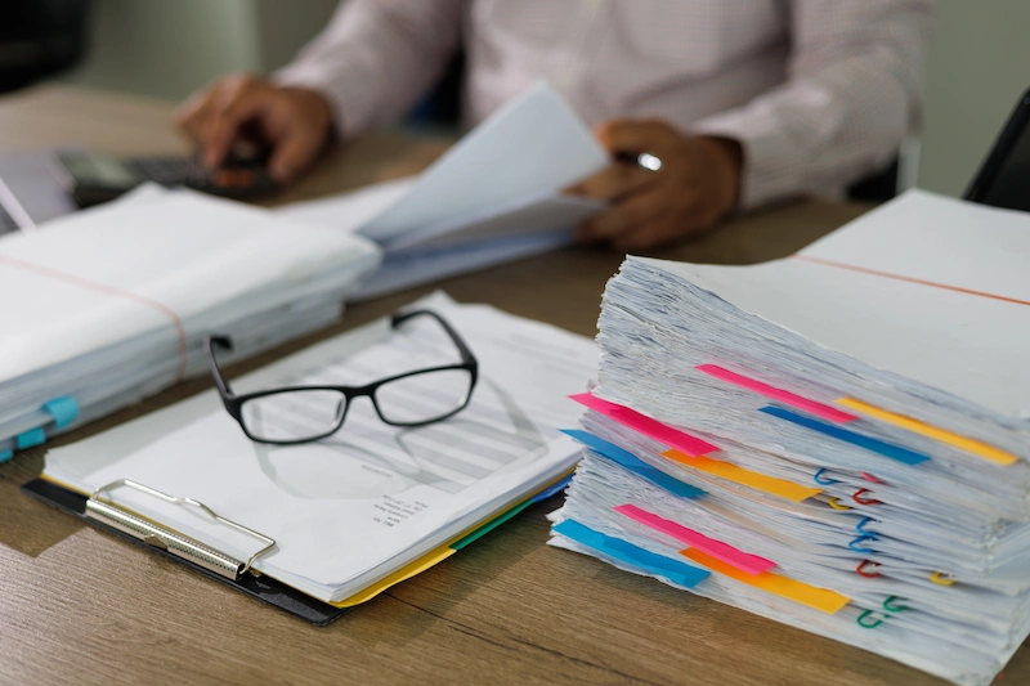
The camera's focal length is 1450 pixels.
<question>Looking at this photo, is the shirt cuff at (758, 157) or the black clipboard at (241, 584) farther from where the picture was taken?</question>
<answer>shirt cuff</answer>
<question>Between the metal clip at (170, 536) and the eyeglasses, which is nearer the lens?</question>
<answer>metal clip</answer>
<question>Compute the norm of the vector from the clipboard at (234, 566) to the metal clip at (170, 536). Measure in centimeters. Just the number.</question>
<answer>4.8</answer>
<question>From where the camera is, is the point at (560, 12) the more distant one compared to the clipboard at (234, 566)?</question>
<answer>yep</answer>
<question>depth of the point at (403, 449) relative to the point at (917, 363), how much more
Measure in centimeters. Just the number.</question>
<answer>17.6</answer>
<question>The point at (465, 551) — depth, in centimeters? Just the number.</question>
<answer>78.8</answer>
